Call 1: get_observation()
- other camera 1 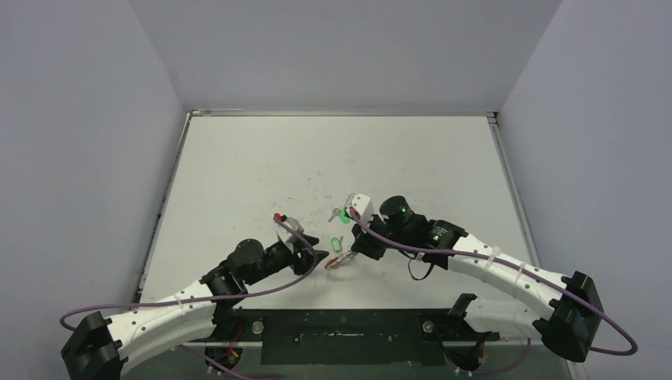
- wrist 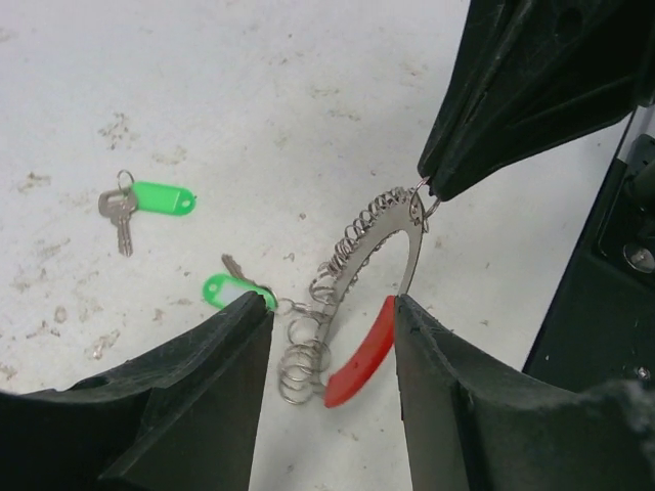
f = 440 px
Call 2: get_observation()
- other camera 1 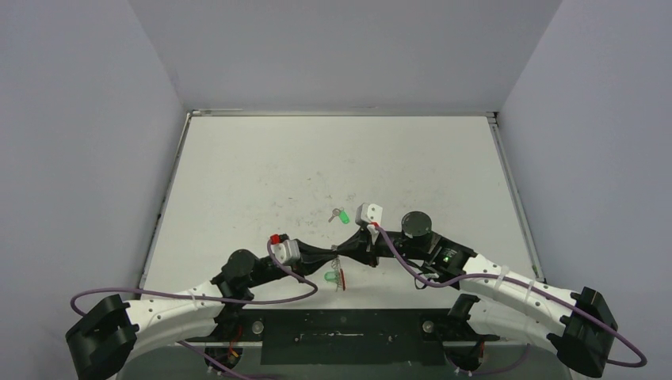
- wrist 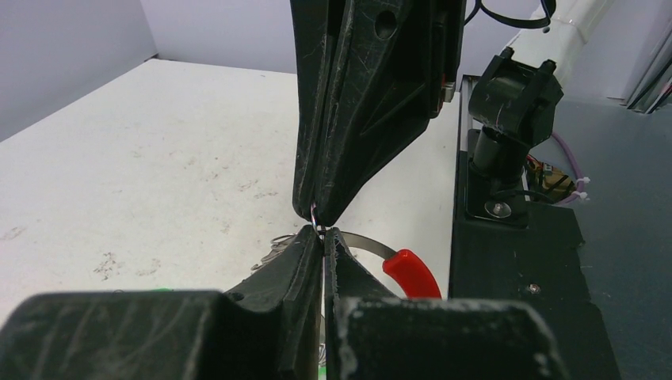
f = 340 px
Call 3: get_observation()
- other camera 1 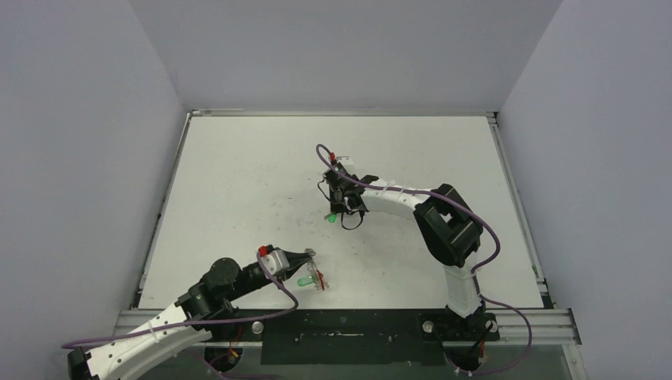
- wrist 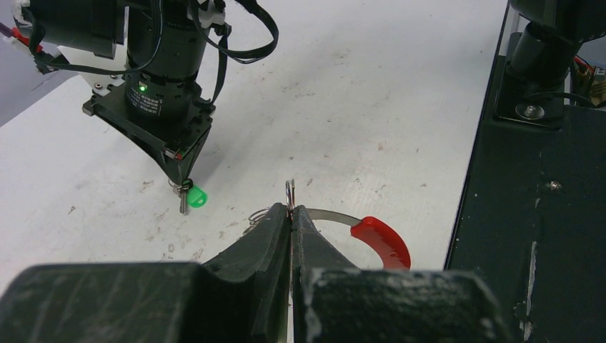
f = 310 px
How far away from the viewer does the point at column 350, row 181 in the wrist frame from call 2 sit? From where the picture was taken, the point at column 350, row 181 in the wrist frame from call 2 is about 0.142 metres away.
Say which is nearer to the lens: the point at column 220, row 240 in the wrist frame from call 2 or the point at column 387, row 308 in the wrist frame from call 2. Looking at the point at column 220, row 240 in the wrist frame from call 2 and the point at column 387, row 308 in the wrist frame from call 2, what sits nearer the lens is the point at column 387, row 308 in the wrist frame from call 2.
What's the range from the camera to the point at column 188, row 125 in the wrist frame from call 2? The z-distance from the camera to the point at column 188, row 125 in the wrist frame from call 2 is 0.575 metres.
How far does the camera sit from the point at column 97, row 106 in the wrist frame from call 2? The distance between the lens and the point at column 97, row 106 in the wrist frame from call 2 is 0.627 metres.
